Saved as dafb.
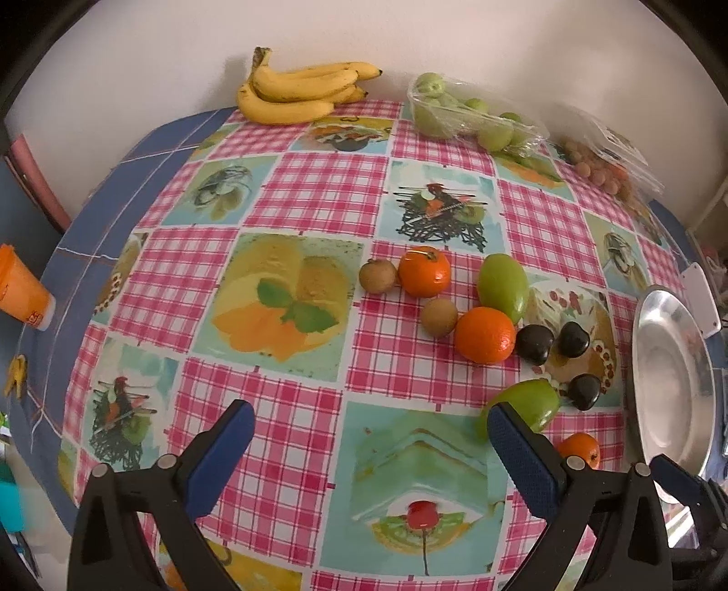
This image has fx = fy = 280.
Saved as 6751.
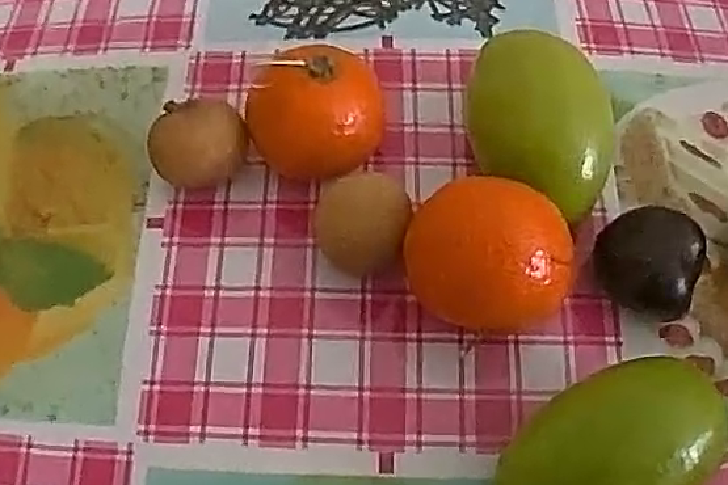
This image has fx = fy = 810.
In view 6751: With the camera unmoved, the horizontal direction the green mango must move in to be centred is left.
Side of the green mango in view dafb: right.
